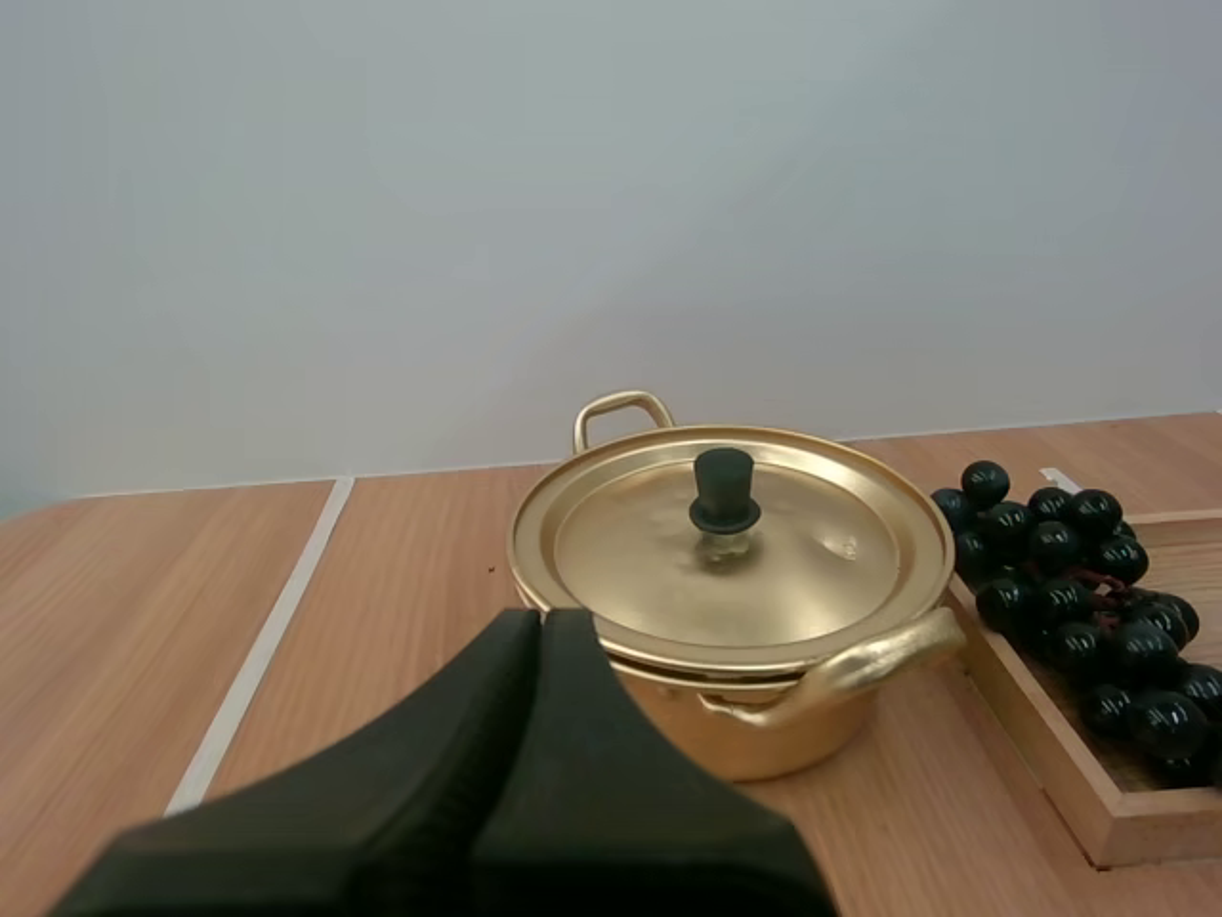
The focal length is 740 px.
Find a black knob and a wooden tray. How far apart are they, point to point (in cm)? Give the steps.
Black knob: at (722, 507), depth ≈ 28.2 cm
Wooden tray: at (1121, 816), depth ≈ 22.7 cm
Offset across the image ≈ 14.8 cm
Depth offset = 28.2 - 22.7 = 5.5 cm
Distance = √(offset across the image² + depth offset²) = √(14.8² + 5.5²) = 15.8 cm
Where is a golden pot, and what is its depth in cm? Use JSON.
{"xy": [760, 572], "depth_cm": 26.3}
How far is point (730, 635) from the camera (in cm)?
23.9
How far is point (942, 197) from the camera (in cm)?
44.0
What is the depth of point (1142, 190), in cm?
44.6
